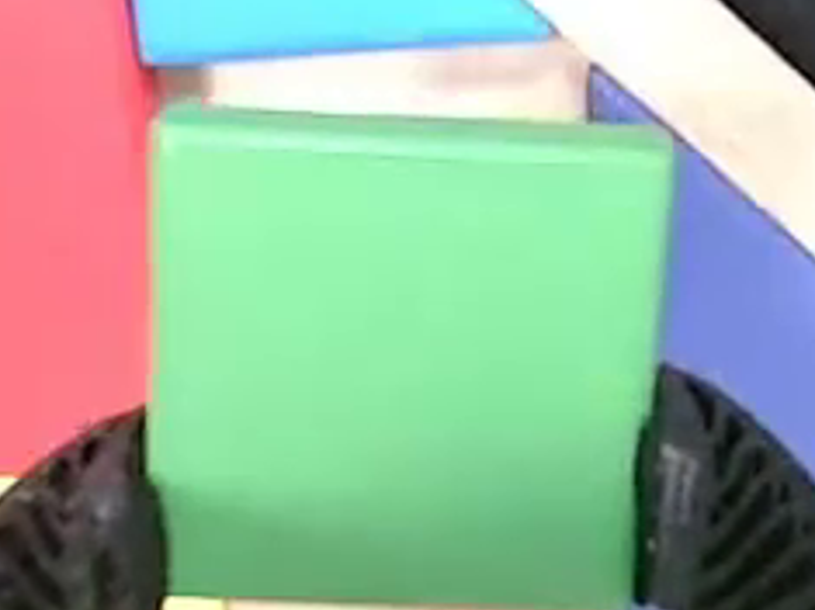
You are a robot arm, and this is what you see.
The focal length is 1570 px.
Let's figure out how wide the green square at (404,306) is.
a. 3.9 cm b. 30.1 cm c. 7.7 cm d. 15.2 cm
a.

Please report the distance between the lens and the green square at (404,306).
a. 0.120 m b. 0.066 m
a.

